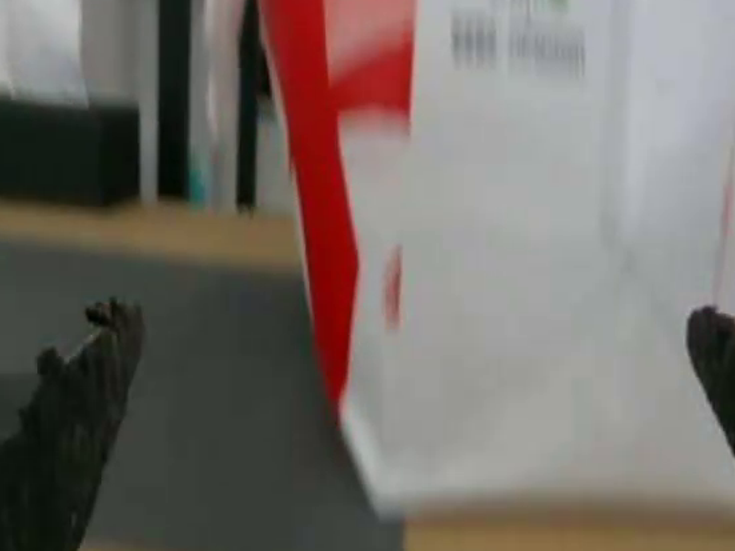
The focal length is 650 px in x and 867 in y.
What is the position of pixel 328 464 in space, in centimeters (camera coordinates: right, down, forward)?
(-1.9, 6.8, 30.7)

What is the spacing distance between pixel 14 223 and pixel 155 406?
0.458m

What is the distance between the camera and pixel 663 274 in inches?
10.56

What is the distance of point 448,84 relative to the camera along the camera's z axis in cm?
25.8

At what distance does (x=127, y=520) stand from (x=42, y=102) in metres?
0.618

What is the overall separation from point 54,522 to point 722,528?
0.291 metres

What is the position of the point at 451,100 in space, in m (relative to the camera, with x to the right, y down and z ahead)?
(0.033, -0.051, 0.259)

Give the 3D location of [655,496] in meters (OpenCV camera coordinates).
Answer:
(0.127, 0.073, 0.281)

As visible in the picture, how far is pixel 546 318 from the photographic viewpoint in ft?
0.878

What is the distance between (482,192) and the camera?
0.861ft

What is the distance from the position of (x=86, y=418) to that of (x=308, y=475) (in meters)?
0.206

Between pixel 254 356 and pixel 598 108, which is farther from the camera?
pixel 254 356

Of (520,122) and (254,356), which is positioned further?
(254,356)

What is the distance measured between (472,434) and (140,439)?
0.162m

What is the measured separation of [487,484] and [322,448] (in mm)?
86

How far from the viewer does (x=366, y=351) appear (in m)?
0.278

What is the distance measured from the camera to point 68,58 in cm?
78.9

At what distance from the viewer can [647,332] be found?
27.1cm

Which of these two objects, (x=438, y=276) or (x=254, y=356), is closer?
(x=438, y=276)

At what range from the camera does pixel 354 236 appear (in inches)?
10.83

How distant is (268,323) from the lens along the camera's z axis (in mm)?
473
